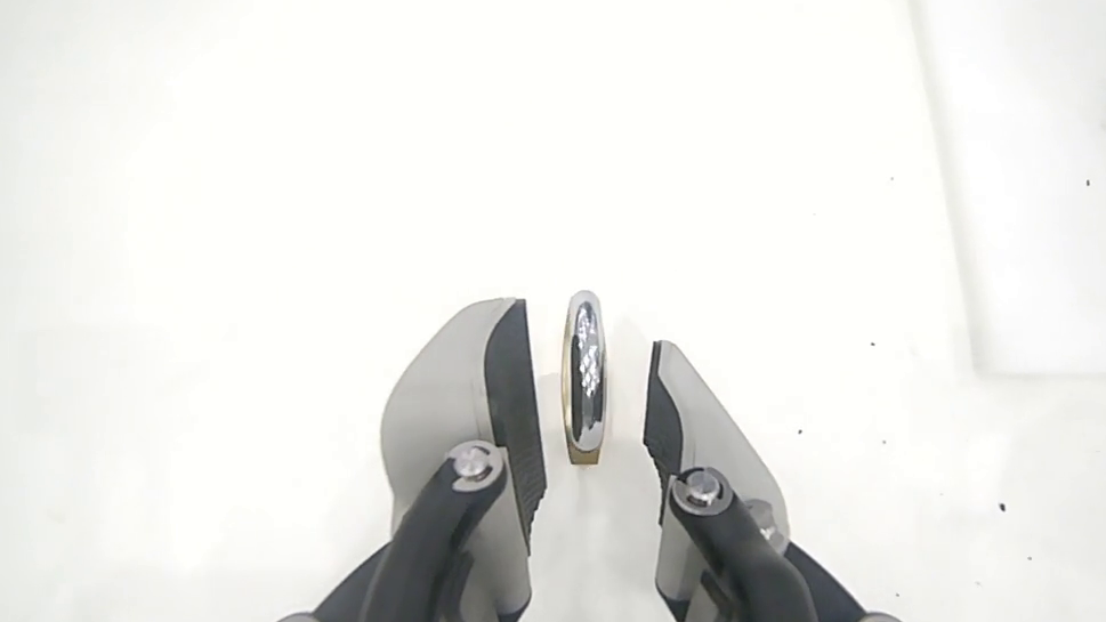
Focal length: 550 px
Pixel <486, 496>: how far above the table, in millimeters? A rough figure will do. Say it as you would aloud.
eighty-nine millimetres
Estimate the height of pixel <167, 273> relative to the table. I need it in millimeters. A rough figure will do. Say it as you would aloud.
zero millimetres
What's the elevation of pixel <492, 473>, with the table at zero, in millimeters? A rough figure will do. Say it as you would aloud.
eighty-seven millimetres
